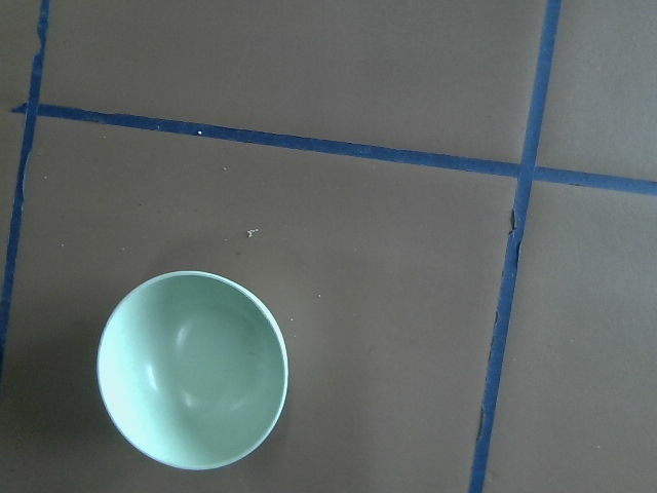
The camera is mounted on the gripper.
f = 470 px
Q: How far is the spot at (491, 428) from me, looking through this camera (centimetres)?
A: It's 35.2cm away.
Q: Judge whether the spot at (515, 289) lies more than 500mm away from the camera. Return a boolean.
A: false
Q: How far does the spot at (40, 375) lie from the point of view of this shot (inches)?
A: The spot at (40, 375) sits about 15.5in away.
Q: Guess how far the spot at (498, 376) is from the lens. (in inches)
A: 13.8in, roughly.
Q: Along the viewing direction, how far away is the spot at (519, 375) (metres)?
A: About 0.349m from the camera.
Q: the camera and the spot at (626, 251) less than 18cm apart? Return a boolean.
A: false
